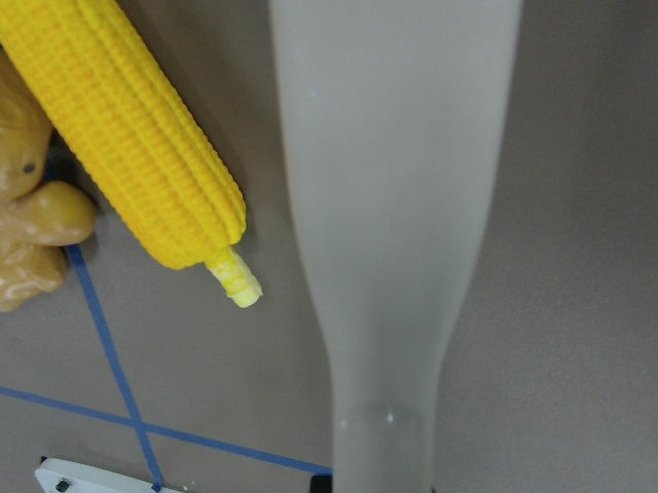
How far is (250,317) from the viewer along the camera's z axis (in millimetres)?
274

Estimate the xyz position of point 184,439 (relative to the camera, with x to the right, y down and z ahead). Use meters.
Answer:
(-0.111, 0.148, 0.362)

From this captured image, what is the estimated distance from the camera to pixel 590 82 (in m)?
0.164

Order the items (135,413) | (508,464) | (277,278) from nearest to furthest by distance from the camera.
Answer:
(277,278), (508,464), (135,413)

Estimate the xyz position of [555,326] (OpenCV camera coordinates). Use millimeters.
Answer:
(103, 37, 218)

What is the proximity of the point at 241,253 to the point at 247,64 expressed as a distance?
3.80 inches

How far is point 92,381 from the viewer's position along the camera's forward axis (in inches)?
14.12

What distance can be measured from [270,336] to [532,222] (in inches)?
6.14

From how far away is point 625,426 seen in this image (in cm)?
23.5

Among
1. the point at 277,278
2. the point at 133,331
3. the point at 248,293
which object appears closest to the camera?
the point at 248,293

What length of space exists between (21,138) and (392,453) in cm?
21.9

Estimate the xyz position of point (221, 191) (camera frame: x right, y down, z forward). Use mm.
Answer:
(-45, -22, 199)

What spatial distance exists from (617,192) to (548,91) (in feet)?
0.157

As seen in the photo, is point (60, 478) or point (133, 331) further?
point (60, 478)

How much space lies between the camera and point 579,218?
19.0 centimetres

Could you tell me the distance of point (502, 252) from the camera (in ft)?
0.679

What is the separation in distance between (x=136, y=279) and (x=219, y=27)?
0.161 meters

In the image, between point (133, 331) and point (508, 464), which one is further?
point (133, 331)

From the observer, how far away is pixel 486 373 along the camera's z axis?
0.244 metres

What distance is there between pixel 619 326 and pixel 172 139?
20.5 centimetres

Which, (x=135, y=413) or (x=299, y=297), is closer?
(x=299, y=297)

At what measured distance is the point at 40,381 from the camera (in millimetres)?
382

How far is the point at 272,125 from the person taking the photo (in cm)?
20.8
